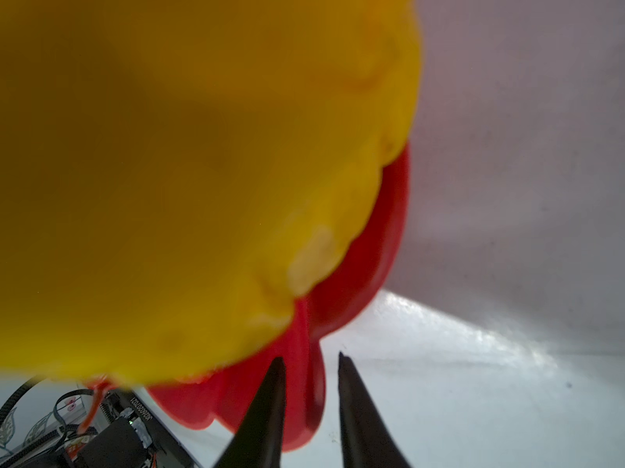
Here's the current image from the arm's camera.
**Question:** What's the camera's distance to pixel <495, 185>, in millimetres? No need to be exact. Answer in a sentence.
**Answer:** The range from the camera to pixel <495, 185> is 84 mm.

**Question:** What's the camera's distance to pixel <439, 390>, in millimetres? No need to be exact. Answer in a sentence.
**Answer:** The range from the camera to pixel <439, 390> is 117 mm.

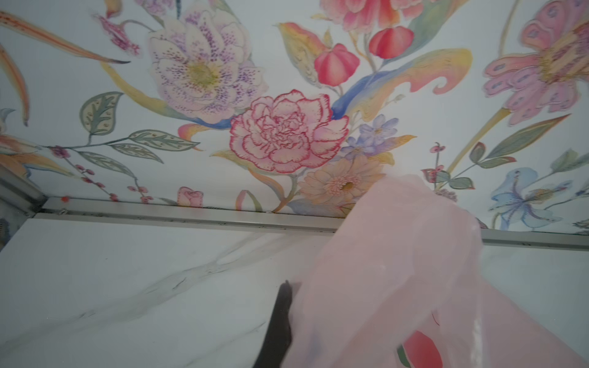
**Question:** What's the camera's distance to pixel <527, 140>, in millimetres? No need to be exact. Answer in a sentence.
**Answer:** The range from the camera to pixel <527, 140> is 280 mm.

**Question:** What's the camera's distance to pixel <491, 212>, in millimetres? No need to be exact. Answer in a sentence.
**Answer:** The range from the camera to pixel <491, 212> is 410 mm.

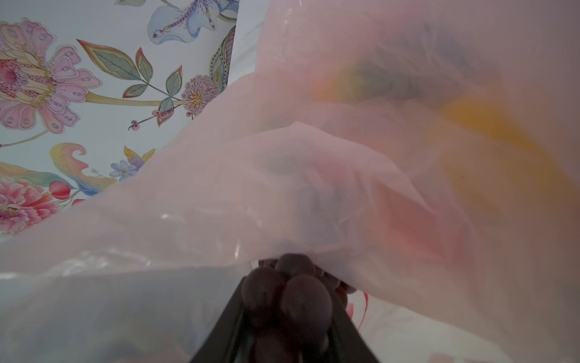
**Question:** What's the camera's distance to pixel <236, 338>, in millimetres? No need to be exact. Answer in a sentence.
**Answer:** The range from the camera to pixel <236, 338> is 64 mm.

**Question:** What's the camera's distance to pixel <95, 175>, in millimetres? No need to be exact. Answer in a sentence.
**Answer:** The range from the camera to pixel <95, 175> is 410 mm.

